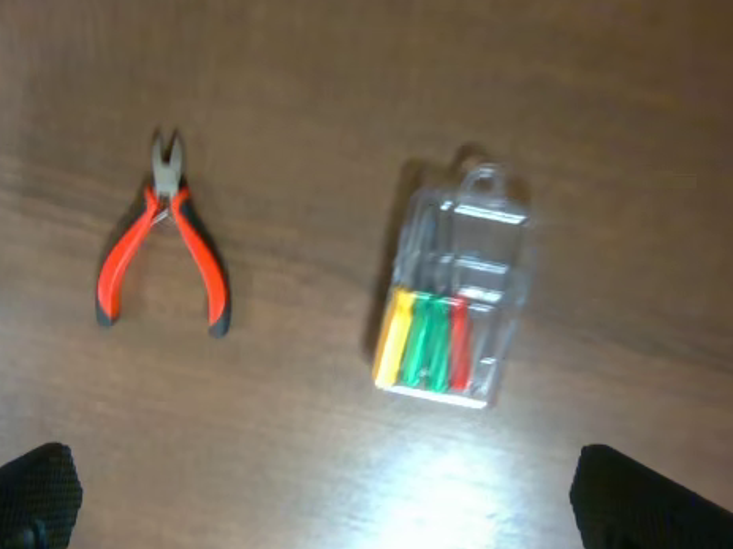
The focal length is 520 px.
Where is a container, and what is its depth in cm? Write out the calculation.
Location: (459, 282)
Opposite edges: (435, 399), (483, 165)
Size in the image = √((483 - 435)² + (399 - 165)²) = 239 px
Real size ≈ 13.1 cm
Distance from the camera = focal length × real size / size in the image = 520 × 13.1 / 239 = 28.5 cm
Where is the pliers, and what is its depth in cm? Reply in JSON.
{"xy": [167, 195], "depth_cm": 27.6}
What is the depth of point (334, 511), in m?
0.32
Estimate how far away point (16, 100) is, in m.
0.28
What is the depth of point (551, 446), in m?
0.31
